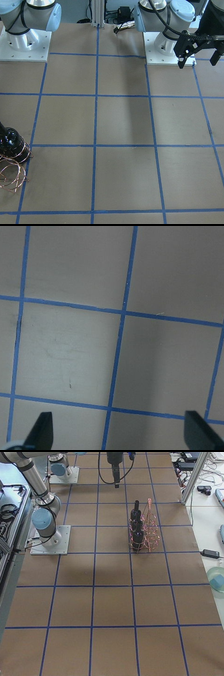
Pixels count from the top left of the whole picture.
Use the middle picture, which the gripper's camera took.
the blue tape grid at pixel (x=122, y=315) relative to the jaws, all three axes please
Answer in a sentence.
Answer: Head 1.6 inches right, 3.0 inches up and 14.1 inches forward.
